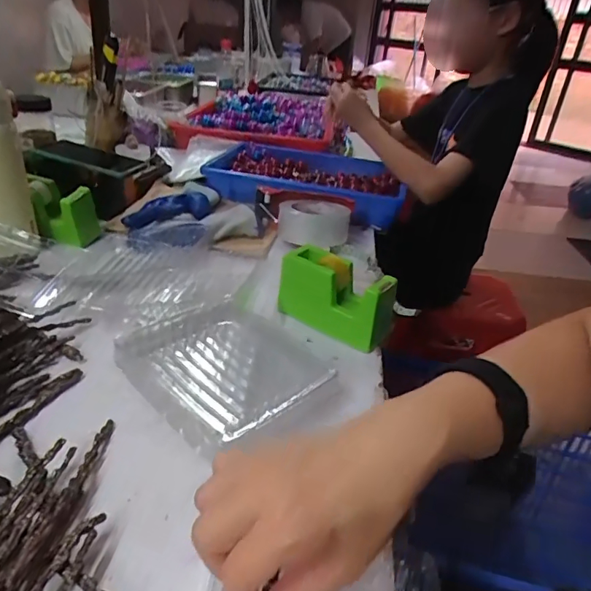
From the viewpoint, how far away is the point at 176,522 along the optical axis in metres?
0.34

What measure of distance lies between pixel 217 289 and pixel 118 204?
29.4cm

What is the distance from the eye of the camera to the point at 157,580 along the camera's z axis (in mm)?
305

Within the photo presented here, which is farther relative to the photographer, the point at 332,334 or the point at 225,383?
the point at 332,334

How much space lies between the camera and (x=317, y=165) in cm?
100.3

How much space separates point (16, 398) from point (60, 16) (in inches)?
82.59

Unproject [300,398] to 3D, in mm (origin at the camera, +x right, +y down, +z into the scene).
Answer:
(5, 89, 412)

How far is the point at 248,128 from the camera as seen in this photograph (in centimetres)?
103.6

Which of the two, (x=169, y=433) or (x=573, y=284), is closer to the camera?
(x=169, y=433)

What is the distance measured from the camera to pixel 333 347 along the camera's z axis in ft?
1.75

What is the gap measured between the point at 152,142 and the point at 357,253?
0.56 m

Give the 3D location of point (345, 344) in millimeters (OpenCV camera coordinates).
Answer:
(57, 55, 541)

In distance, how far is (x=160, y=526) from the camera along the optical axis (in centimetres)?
33.5

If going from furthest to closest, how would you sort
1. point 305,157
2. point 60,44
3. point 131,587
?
point 60,44, point 305,157, point 131,587

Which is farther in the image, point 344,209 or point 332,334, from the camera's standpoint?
point 344,209

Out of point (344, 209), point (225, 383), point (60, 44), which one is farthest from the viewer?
point (60, 44)

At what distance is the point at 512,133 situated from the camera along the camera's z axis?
3.694 feet

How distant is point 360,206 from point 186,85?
3.827 ft

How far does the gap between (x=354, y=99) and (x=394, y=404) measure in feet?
2.33

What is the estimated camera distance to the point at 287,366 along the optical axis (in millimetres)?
483

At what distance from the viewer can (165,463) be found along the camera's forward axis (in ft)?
1.25

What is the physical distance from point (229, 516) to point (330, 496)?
0.06 meters

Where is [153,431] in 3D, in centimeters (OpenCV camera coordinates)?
(-12.1, 11.6, 40.6)
